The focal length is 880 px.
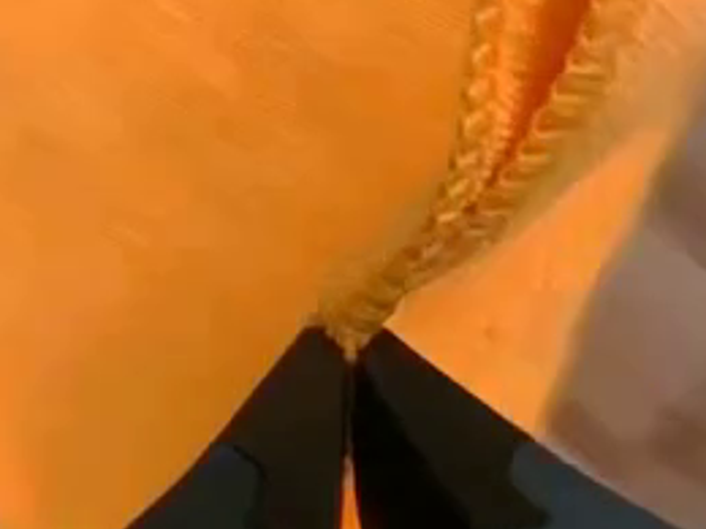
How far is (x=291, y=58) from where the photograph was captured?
0.186 meters

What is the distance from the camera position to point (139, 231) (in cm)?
19.1

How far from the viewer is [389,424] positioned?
0.081m

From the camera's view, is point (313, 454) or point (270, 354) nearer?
point (313, 454)

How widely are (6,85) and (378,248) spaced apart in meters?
0.097

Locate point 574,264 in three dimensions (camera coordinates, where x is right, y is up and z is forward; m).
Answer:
(0.042, 0.000, 0.173)

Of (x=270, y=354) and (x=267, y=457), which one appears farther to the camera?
(x=270, y=354)

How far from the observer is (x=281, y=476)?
0.224 feet

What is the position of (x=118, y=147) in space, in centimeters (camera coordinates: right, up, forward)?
(-5.3, 2.6, 19.3)

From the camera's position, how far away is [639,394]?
17.6cm

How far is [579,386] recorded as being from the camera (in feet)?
0.584

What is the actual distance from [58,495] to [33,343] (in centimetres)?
3.4

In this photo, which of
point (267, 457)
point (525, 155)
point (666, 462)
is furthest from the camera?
point (666, 462)

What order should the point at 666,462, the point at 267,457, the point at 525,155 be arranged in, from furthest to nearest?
1. the point at 666,462
2. the point at 525,155
3. the point at 267,457

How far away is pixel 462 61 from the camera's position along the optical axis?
0.179m

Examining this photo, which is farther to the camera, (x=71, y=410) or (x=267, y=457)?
(x=71, y=410)

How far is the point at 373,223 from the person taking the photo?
0.181 m

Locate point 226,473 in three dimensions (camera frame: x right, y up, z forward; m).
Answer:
(-0.010, -0.016, 0.068)

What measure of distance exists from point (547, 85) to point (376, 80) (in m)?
0.067

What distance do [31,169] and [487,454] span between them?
155 mm

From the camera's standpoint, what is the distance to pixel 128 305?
0.191 meters

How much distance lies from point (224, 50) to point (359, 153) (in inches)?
1.53

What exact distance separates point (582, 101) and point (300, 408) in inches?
2.46
